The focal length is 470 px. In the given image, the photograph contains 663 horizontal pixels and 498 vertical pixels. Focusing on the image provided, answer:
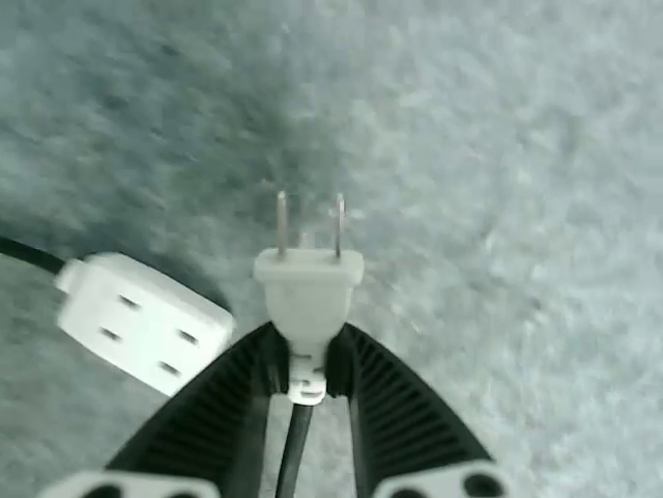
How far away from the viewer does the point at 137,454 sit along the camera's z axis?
3.10 inches

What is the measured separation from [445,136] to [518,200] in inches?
1.43

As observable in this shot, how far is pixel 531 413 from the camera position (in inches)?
7.00

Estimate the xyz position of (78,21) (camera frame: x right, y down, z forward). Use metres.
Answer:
(-0.091, -0.079, 0.161)

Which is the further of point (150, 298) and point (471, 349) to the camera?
point (471, 349)

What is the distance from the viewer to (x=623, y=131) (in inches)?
6.95

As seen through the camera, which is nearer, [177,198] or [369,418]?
[369,418]

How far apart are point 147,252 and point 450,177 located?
0.370 feet

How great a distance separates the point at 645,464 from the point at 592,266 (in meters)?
0.081

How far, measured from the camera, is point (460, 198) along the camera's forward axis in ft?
0.569

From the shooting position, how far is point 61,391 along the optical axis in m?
0.168

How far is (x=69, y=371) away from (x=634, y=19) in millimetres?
245

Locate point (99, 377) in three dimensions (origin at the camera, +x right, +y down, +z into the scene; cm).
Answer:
(-8.8, 4.6, 16.9)

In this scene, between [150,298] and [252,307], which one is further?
[252,307]

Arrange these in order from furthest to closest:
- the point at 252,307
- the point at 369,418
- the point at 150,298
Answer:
the point at 252,307, the point at 150,298, the point at 369,418

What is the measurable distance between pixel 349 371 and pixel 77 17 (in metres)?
0.152

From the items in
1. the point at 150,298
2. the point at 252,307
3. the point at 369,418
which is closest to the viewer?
the point at 369,418

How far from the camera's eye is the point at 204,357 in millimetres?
151

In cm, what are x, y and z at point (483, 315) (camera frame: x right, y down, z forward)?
(5.2, 2.5, 17.5)

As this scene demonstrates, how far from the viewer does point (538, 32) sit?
17.3cm

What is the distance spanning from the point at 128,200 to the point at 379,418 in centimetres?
12.1

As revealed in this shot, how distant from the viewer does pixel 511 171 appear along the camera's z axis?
0.174 meters

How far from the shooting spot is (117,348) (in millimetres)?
150
